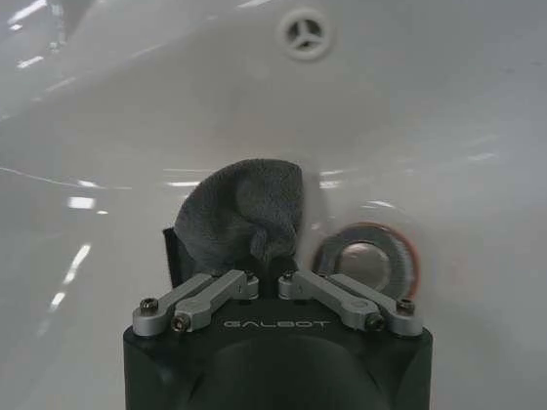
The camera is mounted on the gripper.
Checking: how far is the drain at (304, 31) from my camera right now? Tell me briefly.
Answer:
The depth is 20.6 centimeters.
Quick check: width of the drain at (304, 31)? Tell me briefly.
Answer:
Something like 2.9 centimeters.
